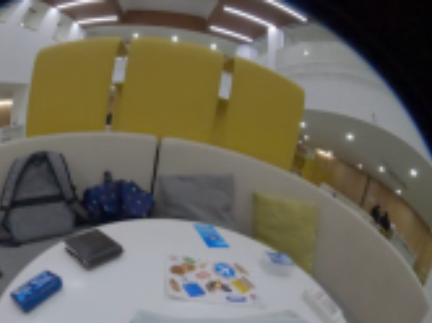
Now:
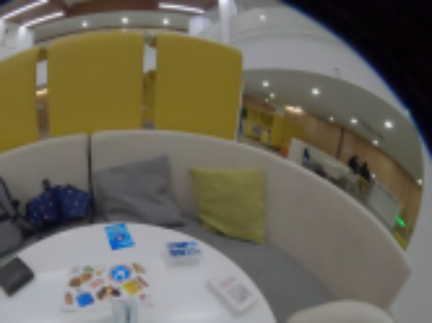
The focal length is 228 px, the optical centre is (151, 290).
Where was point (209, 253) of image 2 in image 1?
[296, 269]
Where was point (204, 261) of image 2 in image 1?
[295, 275]
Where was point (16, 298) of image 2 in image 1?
[98, 273]
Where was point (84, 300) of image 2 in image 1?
[193, 290]
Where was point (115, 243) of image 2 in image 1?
[210, 242]
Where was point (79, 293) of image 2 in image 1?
[185, 281]
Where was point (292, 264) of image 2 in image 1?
[335, 298]
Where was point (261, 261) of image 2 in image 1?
hidden
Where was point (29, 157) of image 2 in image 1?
[95, 144]
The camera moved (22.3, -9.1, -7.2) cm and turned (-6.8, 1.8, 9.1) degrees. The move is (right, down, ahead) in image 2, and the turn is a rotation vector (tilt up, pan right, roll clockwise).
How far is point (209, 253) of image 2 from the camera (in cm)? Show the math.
Same point in image 1: (296, 269)
Lens distortion: too large to triangulate
Depth ~ 65.8 cm
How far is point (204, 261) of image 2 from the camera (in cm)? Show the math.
Same point in image 1: (295, 275)
Lens distortion: too large to triangulate
Depth ~ 63.3 cm
